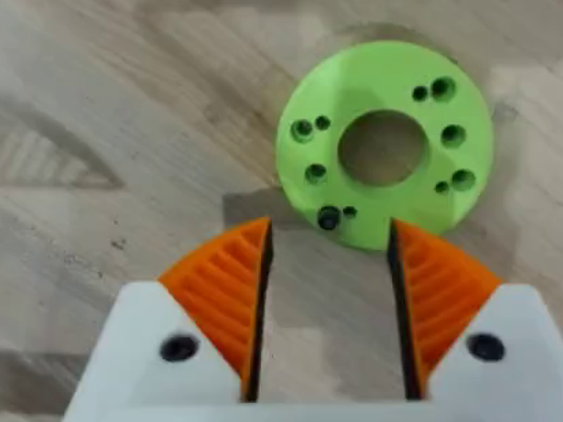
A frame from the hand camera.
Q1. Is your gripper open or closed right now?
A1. Open

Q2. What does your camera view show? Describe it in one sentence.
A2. A flat, round green part with a large central hole and several smaller holes lies on a wood-grain surface, just beyond the gripper's orange and white fingers.

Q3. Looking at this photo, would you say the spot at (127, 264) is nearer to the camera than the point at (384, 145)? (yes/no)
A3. No.

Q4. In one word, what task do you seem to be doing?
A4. Grasping

